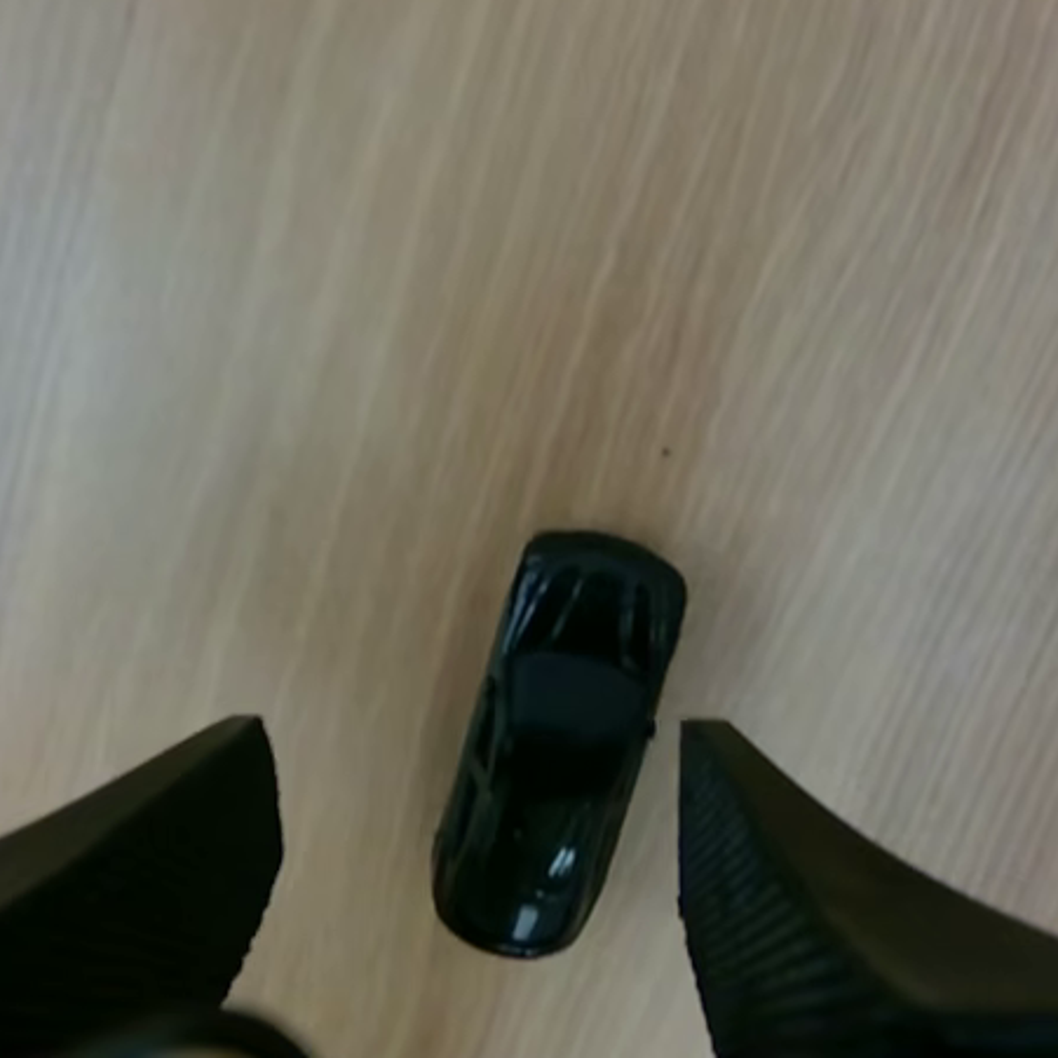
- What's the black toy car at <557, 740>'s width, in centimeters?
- about 2.7 centimeters
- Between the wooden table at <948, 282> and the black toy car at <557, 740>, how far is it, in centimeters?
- about 9.4 centimeters
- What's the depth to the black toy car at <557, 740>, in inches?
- about 5.3 inches
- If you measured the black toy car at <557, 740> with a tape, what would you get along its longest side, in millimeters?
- about 68 millimeters
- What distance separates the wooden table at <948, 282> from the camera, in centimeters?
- about 14.4 centimeters
